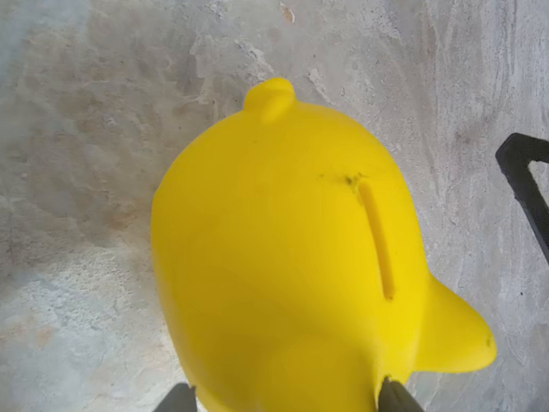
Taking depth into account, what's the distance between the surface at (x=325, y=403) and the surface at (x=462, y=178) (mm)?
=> That's roughly 244 millimeters.
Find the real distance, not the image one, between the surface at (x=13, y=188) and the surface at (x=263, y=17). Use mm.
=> Roughly 138 millimeters in a straight line.
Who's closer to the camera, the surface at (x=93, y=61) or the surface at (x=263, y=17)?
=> the surface at (x=93, y=61)
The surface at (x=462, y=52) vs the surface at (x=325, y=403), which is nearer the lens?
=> I'd say the surface at (x=325, y=403).
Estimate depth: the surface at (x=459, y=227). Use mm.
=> Looks like 272 millimeters.
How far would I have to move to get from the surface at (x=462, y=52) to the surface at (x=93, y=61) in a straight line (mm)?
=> roughly 266 millimeters
